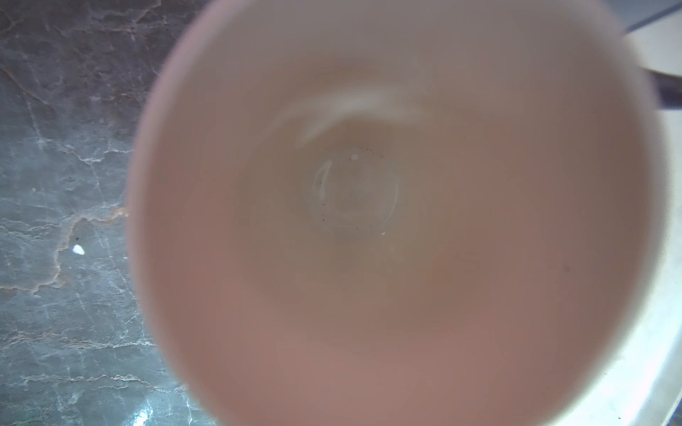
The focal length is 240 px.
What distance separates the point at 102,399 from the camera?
0.164 m

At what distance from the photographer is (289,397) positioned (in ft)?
0.214

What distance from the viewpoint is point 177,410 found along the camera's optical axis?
16.7 cm

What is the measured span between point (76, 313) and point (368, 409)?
196 millimetres

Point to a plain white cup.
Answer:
[369, 191]

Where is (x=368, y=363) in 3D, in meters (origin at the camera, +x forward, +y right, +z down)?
(0.070, 0.009, 0.041)

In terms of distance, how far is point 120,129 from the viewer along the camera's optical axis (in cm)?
13.1

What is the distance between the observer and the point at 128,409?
0.545 ft

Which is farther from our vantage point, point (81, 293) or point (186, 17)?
point (81, 293)

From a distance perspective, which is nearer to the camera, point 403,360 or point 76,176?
point 403,360

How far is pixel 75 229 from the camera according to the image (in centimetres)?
14.1

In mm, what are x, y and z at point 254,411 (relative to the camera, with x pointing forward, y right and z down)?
(54, -19, 42)

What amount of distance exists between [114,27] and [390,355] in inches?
7.44

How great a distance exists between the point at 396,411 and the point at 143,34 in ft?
0.610

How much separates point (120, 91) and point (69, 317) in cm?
13.7

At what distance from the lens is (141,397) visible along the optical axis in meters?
0.164

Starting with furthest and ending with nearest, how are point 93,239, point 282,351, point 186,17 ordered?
point 93,239 > point 186,17 > point 282,351

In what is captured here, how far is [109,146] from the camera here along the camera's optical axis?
133 millimetres
